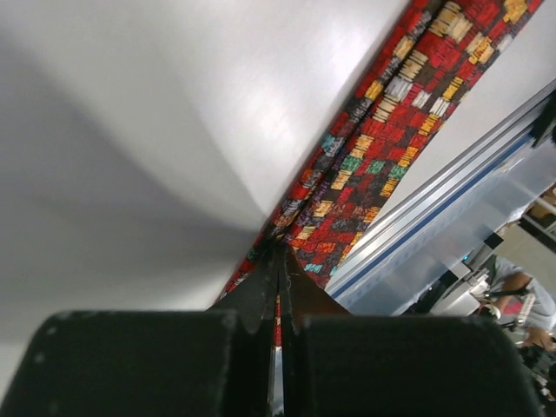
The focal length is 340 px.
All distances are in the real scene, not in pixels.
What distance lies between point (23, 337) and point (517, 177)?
0.448 meters

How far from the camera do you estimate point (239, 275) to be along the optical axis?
14.2 centimetres

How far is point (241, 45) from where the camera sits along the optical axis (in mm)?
69

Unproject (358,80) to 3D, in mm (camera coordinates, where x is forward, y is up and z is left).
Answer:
(103, 40, -23)

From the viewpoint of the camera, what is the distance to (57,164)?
63 millimetres

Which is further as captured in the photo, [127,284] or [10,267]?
[127,284]

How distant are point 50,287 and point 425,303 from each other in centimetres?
79.3

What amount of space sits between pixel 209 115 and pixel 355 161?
6.5cm

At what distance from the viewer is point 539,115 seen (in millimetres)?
257

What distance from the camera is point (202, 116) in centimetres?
7.5

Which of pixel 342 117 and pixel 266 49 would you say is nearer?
pixel 266 49

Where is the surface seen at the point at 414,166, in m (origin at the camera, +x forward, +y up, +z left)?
(0.178, 0.024, -0.070)

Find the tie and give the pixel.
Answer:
(382,148)

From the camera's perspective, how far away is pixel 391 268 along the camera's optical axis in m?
0.311

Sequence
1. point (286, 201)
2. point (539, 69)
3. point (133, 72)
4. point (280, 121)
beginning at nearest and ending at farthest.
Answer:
1. point (133, 72)
2. point (280, 121)
3. point (286, 201)
4. point (539, 69)

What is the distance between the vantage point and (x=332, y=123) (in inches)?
4.33

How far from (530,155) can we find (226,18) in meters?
0.361

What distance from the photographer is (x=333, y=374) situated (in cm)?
3.1
